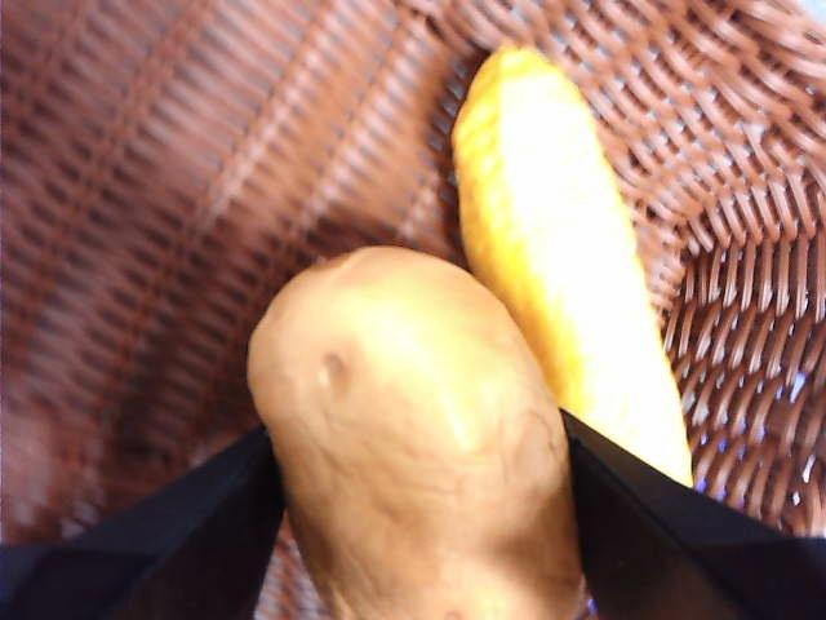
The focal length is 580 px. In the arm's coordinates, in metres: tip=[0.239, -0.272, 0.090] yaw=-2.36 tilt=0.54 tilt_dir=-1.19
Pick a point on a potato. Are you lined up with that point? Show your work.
Potato: at (420, 428)
Going straight down, the gripper lands at: (422, 429)
Offset right in the picture ≈ -0.010 m
Offset up in the picture ≈ 0.003 m
Picture right, in the arm's axes = (cos(yaw), sin(yaw)) = (cos(-2.36), sin(-2.36)) = (-0.710, -0.704)
Picture up, in the arm's axes = (-sin(yaw), cos(yaw)) = (0.704, -0.710)
Move = offset right · picture right + offset up · picture up = -0.010 · (-0.710, -0.704) + 0.003 · (0.704, -0.710) = (0.009, 0.005) m
Target = tip + move = (0.239, -0.272) + (0.009, 0.005) = (0.248, -0.267) m
Length of the move = √(0.009² + 0.005²) = 0.010 m
Lined up (within 0.02 m)? 0.010 < 0.02, so yes
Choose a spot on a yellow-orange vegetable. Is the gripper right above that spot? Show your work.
Yellow-orange vegetable: at (568, 258)
Going straight down, the gripper lands at: (422, 429)
Offset right in the picture ≈ 0.036 m
Offset up in the picture ≈ 0.040 m
Picture right, in the arm's axes = (cos(yaw), sin(yaw)) = (cos(-2.36), sin(-2.36)) = (-0.710, -0.704)
Picture up, in the arm's axes = (-sin(yaw), cos(yaw)) = (0.704, -0.710)
Move = offset right · picture right + offset up · picture up = 0.036 · (-0.710, -0.704) + 0.040 · (0.704, -0.710) = (0.003, -0.054) m
Target = tip + move = (0.239, -0.272) + (0.003, -0.054) = (0.242, -0.326) m
Length of the move = √(0.003² + (-0.054)²) = 0.054 m
Lined up (within 0.02 m)? 0.054 ≥ 0.02, so no
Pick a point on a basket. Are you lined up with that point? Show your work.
Basket: at (169, 194)
Going straight down, the gripper lands at: (422, 429)
Offset right in the picture ≈ -0.060 m
Offset up in the picture ≈ 0.058 m
Picture right, in the arm's axes = (cos(yaw), sin(yaw)) = (cos(-2.36), sin(-2.36)) = (-0.710, -0.704)
Picture up, in the arm's axes = (-sin(yaw), cos(yaw)) = (0.704, -0.710)
Move = offset right · picture right + offset up · picture up = -0.060 · (-0.710, -0.704) + 0.058 · (0.704, -0.710) = (0.083, 0.001) m
Target = tip + move = (0.239, -0.272) + (0.083, 0.001) = (0.322, -0.271) m
Length of the move = √(0.083² + 0.001²) = 0.083 m
Lined up (within 0.02 m)? 0.083 ≥ 0.02, so no
